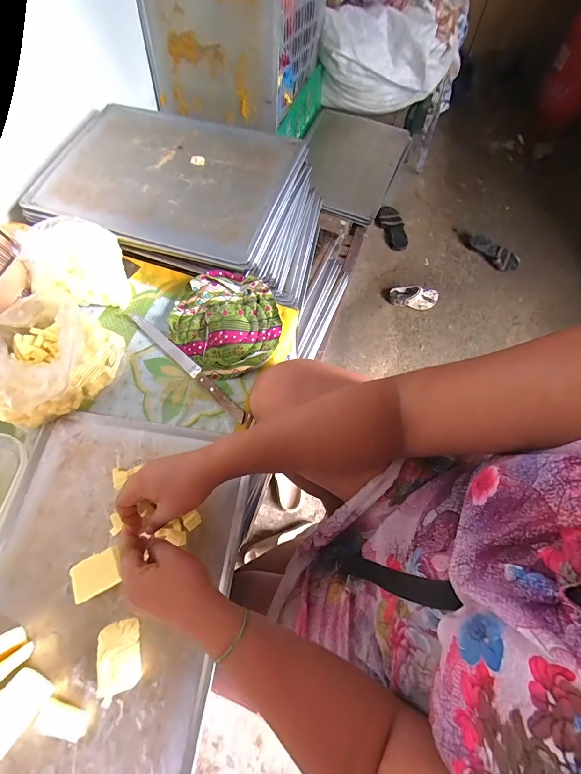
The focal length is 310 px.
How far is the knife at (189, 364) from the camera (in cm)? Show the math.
Edges: (132, 313), (249, 425)
Physical size parallel to the image plane ≈ 25.9 cm
Apparent size = √((249 − 132)² + (425 − 313)²) = 162 px
Distance from the camera = focal length × physical size ÷ apparent size = 310 × 25.9 ÷ 162 = 49.6 cm
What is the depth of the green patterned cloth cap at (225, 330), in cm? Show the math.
Edges: (168, 324), (281, 324)
Physical size parallel to the image plane ≈ 18.7 cm
Apparent size = 281 − 168 = 113 px
Distance from the camera = focal length × physical size ÷ apparent size = 310 × 18.7 ÷ 113 = 51.3 cm
